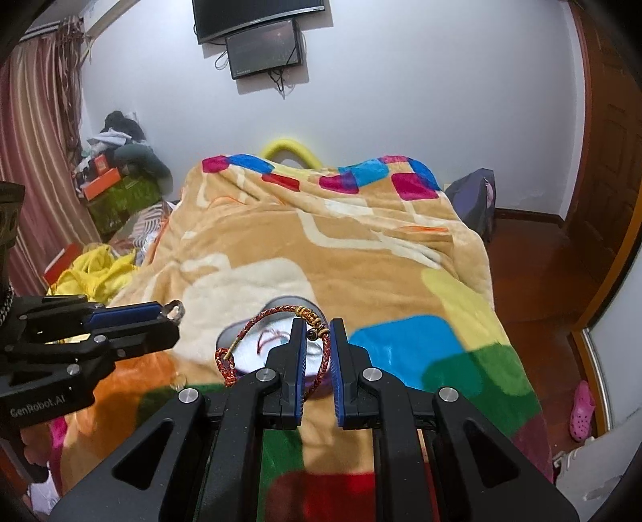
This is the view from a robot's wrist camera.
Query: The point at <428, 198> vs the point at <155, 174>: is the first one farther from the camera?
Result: no
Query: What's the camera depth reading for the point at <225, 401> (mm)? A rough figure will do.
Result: approx. 67 mm
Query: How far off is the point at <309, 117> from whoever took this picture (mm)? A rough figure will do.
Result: approx. 1211 mm
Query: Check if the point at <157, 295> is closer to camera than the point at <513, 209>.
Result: yes
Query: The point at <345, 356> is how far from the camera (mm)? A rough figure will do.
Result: approx. 89 mm
